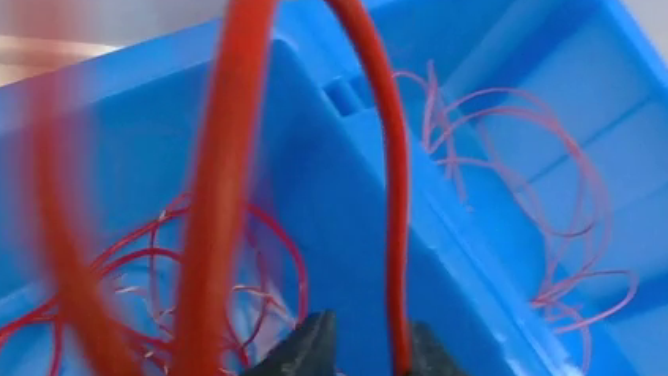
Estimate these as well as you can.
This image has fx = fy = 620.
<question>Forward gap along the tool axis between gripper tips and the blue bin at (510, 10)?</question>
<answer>195 mm</answer>
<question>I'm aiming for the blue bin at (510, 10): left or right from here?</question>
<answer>right</answer>
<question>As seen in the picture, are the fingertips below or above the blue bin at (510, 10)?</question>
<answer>below</answer>
